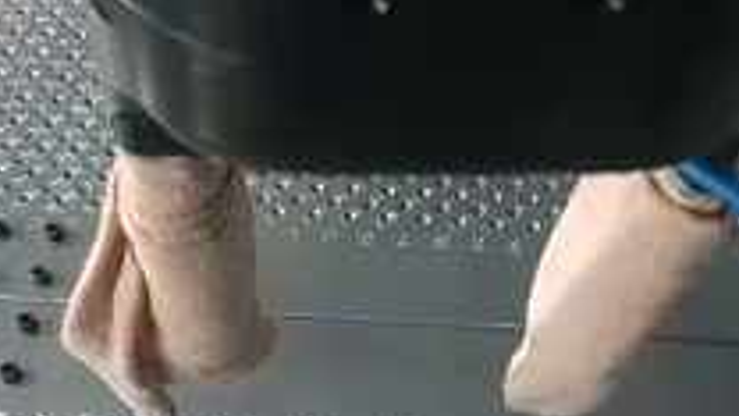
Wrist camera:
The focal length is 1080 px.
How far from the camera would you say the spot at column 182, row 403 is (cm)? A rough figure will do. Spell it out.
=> fifty centimetres
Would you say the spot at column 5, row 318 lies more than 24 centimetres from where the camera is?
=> yes
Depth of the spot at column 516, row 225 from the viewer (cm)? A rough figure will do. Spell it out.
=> fifty-nine centimetres
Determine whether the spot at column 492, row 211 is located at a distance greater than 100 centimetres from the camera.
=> no
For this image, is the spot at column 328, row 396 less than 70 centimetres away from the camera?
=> yes
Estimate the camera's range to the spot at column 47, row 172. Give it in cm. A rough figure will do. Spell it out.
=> sixty-one centimetres
